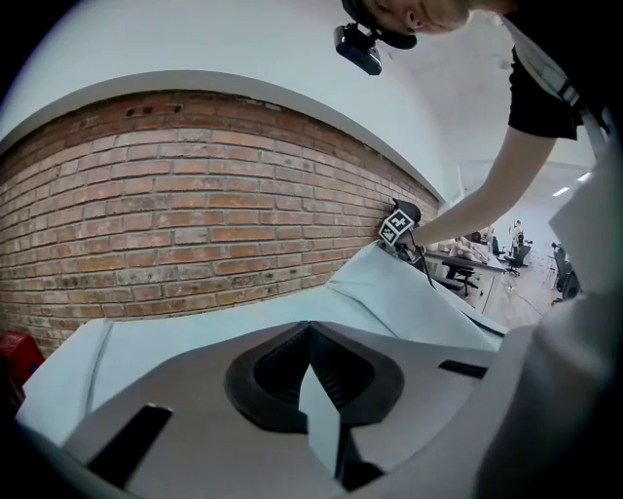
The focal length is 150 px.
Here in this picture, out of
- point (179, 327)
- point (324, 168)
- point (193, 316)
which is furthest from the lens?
point (324, 168)

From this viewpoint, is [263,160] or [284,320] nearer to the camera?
[284,320]

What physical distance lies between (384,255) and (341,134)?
0.670 meters

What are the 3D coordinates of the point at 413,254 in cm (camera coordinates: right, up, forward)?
(34.2, -1.3, 41.4)

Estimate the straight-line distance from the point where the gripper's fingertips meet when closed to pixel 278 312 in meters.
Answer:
0.238

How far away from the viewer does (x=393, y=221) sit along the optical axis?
0.395 metres

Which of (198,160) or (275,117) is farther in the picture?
(275,117)

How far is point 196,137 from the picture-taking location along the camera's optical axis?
350 millimetres

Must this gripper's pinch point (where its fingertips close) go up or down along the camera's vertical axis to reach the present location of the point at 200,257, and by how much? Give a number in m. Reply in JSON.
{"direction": "up", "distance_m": 0.030}

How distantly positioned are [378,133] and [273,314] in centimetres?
94.7

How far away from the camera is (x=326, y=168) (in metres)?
0.643

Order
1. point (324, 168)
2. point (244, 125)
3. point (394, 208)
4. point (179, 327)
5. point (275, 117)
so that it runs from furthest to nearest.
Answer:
point (394, 208), point (324, 168), point (275, 117), point (244, 125), point (179, 327)

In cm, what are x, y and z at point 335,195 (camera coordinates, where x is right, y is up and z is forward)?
(13.9, 27.6, 69.5)

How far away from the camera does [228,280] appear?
0.496 metres

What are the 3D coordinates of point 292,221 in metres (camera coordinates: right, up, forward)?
(-0.061, 0.121, 0.598)

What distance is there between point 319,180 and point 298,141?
0.197m

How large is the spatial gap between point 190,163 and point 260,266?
446 mm

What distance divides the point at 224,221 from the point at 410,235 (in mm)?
594

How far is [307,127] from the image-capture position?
21.70 inches

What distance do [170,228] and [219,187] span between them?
210 mm

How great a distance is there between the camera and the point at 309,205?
627 millimetres

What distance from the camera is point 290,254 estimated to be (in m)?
0.618

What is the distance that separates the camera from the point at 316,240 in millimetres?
679

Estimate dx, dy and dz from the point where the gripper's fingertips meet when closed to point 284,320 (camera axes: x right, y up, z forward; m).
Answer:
(-0.056, -0.093, 0.182)

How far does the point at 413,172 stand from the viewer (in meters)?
0.982

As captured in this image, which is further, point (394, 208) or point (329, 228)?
point (394, 208)

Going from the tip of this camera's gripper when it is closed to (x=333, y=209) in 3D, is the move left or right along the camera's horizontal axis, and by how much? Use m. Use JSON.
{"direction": "right", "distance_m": 0.120}
